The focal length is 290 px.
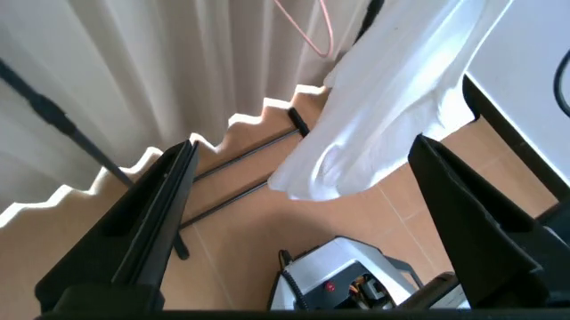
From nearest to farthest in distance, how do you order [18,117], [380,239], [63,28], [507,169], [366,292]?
[63,28] → [18,117] → [366,292] → [380,239] → [507,169]

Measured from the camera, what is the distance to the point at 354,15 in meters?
1.175

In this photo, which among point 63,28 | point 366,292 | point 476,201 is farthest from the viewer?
point 366,292

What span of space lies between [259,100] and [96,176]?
779 millimetres

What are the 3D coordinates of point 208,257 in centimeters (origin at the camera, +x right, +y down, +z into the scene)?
(-29.8, 40.7, 120.0)

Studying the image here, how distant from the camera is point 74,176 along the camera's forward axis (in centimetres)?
114.0

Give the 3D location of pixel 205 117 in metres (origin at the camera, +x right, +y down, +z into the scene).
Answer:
(-0.301, -0.161, 1.160)

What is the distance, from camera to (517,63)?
1416 millimetres

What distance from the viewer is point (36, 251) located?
45.27 inches

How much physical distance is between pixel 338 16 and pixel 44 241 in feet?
4.837

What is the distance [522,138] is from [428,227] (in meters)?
0.738

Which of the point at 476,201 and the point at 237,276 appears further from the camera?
the point at 237,276

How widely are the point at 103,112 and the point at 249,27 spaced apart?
1.769ft

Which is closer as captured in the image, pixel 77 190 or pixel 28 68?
pixel 28 68

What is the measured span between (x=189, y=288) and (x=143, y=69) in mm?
826

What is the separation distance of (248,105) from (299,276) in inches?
30.63

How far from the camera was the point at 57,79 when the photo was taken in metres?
0.735

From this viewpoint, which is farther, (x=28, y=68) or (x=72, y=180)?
(x=72, y=180)

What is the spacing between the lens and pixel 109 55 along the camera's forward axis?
774mm

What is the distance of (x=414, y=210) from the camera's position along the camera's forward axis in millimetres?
1378

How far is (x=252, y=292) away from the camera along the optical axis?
116.5 centimetres

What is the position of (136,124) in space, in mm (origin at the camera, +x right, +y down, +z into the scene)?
(-541, -125, 1096)

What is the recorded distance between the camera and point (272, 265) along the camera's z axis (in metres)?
1.215
